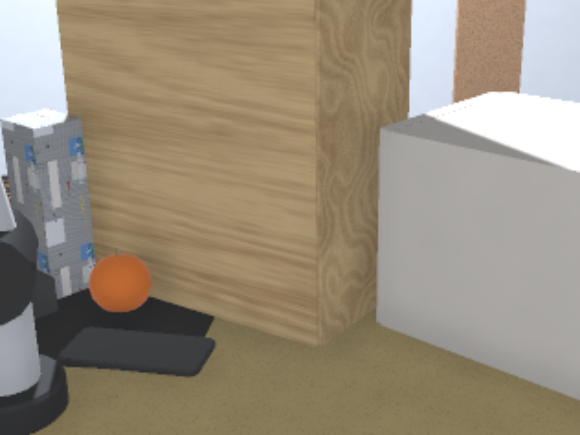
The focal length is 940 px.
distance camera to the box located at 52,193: 110.2 centimeters
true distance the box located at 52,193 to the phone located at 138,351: 23.1 centimeters
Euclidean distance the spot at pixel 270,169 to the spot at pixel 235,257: 12.2 centimeters
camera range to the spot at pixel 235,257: 104.3 centimeters
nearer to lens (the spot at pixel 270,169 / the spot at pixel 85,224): The spot at pixel 270,169
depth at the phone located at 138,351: 99.7 centimeters
